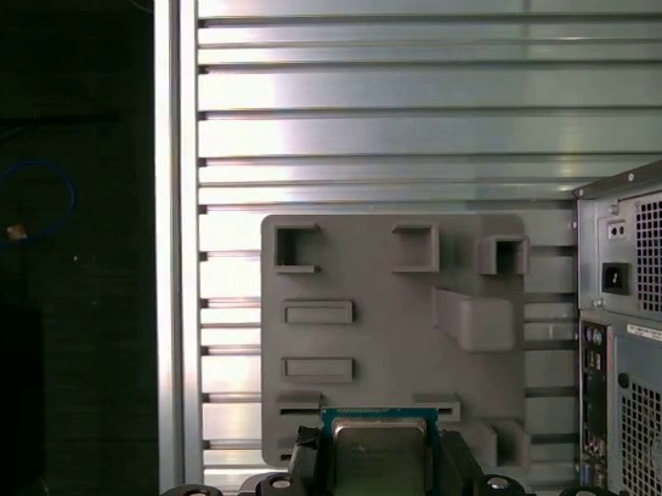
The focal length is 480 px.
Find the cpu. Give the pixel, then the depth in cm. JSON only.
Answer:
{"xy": [380, 472], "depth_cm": 14.7}

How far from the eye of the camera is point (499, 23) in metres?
0.41

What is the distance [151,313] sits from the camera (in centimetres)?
126.2

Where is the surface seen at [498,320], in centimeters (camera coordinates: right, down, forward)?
(9.0, 3.9, 25.3)

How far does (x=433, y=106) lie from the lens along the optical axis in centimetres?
40.7

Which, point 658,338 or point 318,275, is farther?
point 318,275

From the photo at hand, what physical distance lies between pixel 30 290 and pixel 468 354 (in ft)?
4.15

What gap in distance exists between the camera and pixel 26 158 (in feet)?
4.24

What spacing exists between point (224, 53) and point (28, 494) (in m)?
1.36

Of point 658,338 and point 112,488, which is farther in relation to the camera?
point 112,488

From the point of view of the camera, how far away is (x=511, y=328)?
9.97 inches

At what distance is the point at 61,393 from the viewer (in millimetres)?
1260

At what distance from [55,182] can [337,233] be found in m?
1.16

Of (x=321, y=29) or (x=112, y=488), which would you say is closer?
(x=321, y=29)

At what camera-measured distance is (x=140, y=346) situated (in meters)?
1.26

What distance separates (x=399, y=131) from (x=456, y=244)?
0.11m

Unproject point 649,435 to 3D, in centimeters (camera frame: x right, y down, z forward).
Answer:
(20.2, 12.0, 29.0)

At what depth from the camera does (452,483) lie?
11.6 centimetres
